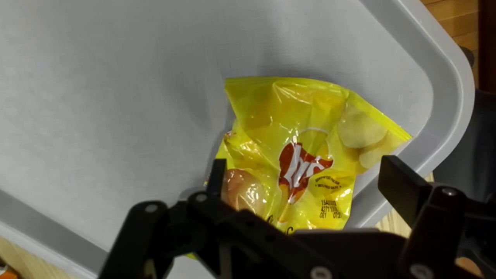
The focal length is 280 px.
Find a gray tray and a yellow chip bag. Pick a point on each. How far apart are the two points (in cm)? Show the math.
Gray tray: at (117, 65), depth ~ 18.9 cm
Yellow chip bag: at (310, 136), depth ~ 17.7 cm
Gap across the image ~ 13.5 cm
Depth gap = 18.9 - 17.7 = 1.2 cm
Total distance = sqrt(gap across the image**2 + depth gap**2) = sqrt(13.5**2 + 1.2**2) = 13.6 cm
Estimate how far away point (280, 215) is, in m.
0.186
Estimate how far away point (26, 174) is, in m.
0.206
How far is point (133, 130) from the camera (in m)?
0.202
